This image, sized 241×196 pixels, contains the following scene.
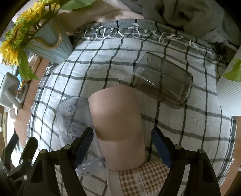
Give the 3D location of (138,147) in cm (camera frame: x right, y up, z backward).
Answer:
(2.3, -6.0, -11.3)

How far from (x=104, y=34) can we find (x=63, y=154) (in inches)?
11.44

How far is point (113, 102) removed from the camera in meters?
0.11

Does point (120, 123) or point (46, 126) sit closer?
point (120, 123)

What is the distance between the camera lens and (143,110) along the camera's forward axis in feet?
0.55

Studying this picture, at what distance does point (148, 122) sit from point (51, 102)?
28.1cm

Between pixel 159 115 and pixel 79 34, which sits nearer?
pixel 159 115

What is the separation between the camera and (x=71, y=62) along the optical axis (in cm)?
25.2

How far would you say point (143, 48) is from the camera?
19.9cm

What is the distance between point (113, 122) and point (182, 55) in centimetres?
23.0

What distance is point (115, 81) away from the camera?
7.67 inches

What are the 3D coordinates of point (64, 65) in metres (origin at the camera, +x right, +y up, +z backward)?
(-0.197, 0.129, -0.260)

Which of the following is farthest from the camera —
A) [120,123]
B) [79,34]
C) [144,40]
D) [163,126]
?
[79,34]

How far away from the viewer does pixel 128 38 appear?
8.05 inches

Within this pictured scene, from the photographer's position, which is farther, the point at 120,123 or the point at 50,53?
the point at 50,53

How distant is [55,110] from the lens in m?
0.21

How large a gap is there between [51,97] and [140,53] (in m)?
0.29

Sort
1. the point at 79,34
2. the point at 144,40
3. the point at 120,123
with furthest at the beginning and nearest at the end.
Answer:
the point at 79,34 → the point at 144,40 → the point at 120,123

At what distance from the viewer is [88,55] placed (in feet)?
0.79

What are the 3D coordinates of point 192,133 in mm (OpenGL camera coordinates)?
(137, -61, -131)

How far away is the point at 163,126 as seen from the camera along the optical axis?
0.15 meters

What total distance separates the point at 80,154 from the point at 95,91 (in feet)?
0.49

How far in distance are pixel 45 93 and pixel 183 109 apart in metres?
0.41
